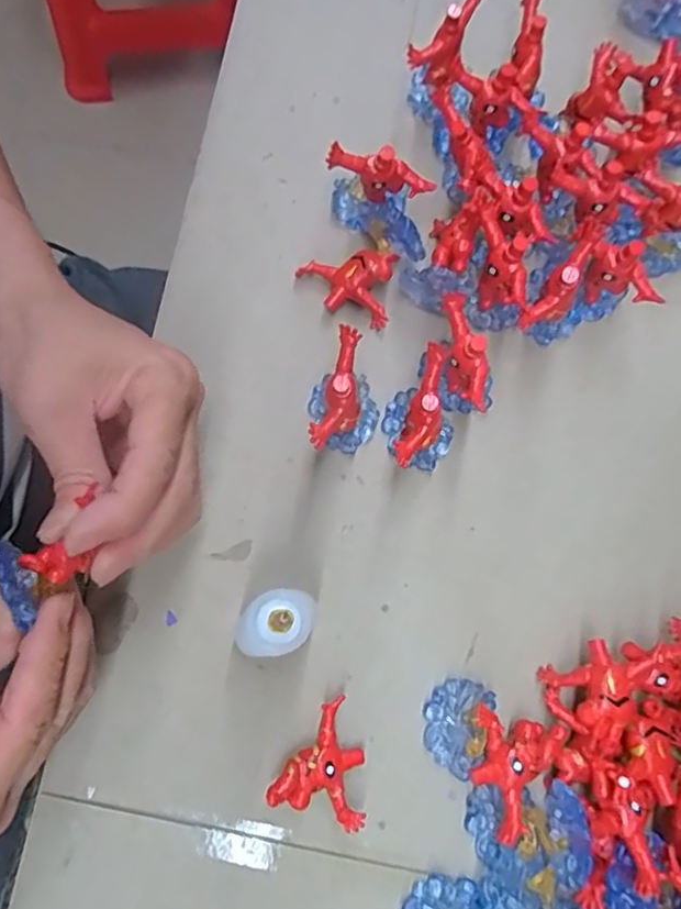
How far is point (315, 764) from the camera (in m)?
0.26
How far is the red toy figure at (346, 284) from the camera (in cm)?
31.1
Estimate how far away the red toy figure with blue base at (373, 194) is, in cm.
30.5
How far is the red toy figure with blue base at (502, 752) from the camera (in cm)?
26.7
